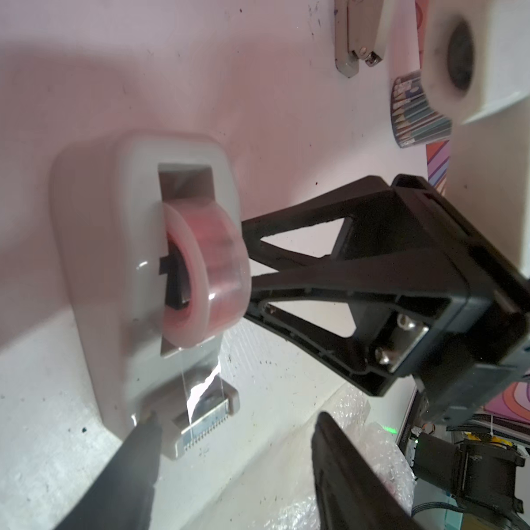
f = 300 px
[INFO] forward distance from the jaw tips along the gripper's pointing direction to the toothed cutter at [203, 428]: 0.7 inches
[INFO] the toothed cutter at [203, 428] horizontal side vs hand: left
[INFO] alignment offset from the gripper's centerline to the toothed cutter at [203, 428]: 0.5 inches left, 1.0 inches down
